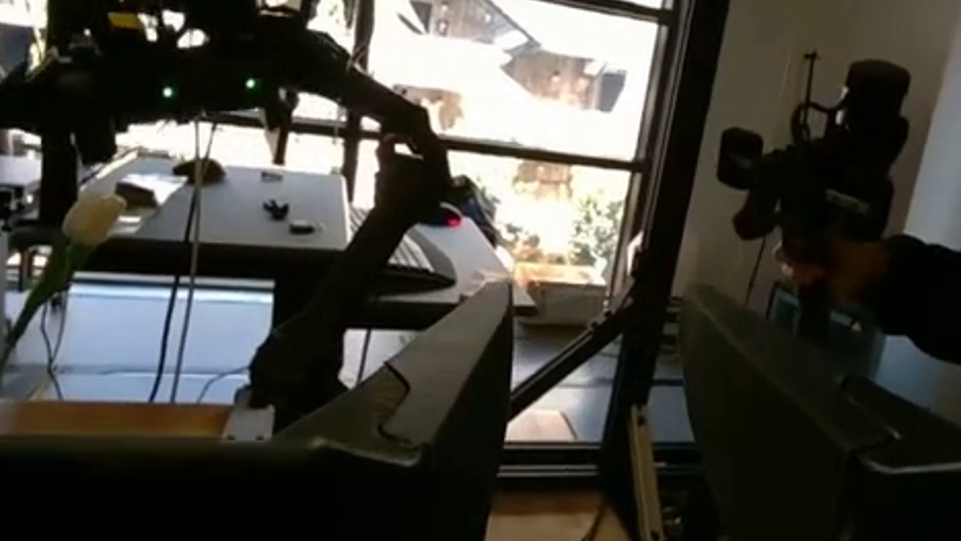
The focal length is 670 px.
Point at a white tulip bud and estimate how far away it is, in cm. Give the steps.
Location: (93, 214)
Edge pixels: (76, 244), (105, 197)
Apparent size = √((105 − 76)² + (244 − 197)²) = 55 px
Real size ≈ 4.1 cm
Depth = focal length × real size / apparent size = 670 × 4.1 / 55 = 49.9 cm
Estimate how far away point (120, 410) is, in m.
0.772
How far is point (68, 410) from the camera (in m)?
0.749
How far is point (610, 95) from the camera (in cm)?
371.2
